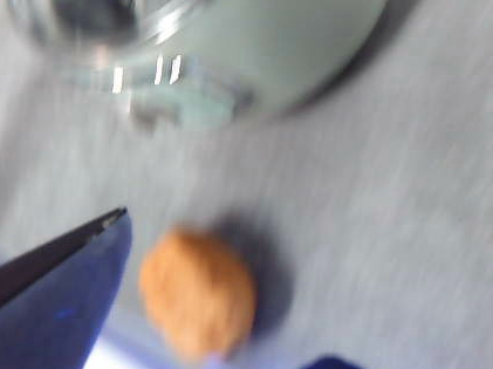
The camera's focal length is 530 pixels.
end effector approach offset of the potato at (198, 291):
0.152 m
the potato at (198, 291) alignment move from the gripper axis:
Left by 0.075 m, then down by 0.136 m
